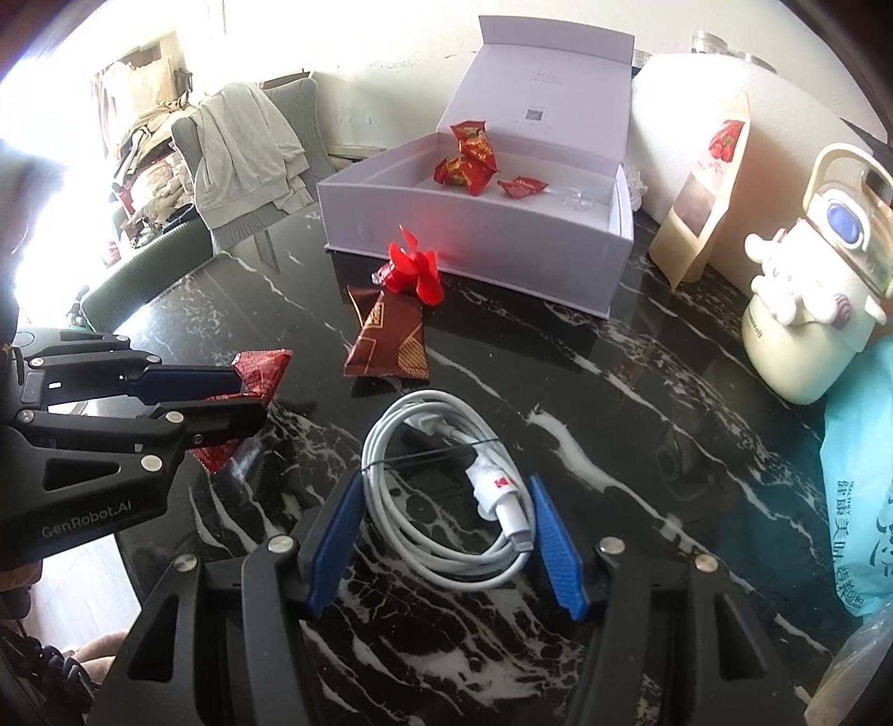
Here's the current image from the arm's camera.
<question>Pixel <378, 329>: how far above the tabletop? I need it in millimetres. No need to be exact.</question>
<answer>around 15 mm</answer>
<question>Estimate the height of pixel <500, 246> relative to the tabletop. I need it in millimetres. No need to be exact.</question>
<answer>around 31 mm</answer>
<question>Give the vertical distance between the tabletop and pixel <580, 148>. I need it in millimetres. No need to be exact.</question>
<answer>around 64 mm</answer>
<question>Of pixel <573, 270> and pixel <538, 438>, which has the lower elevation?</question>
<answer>pixel <538, 438></answer>
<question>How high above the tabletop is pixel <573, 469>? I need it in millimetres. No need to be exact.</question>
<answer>around 0 mm</answer>
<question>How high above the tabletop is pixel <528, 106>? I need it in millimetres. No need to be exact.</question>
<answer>around 99 mm</answer>
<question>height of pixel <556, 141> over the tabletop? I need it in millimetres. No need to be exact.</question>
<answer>around 65 mm</answer>
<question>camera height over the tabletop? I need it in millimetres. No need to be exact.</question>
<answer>around 136 mm</answer>
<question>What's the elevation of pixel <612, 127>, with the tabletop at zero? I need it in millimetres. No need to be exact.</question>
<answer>around 96 mm</answer>
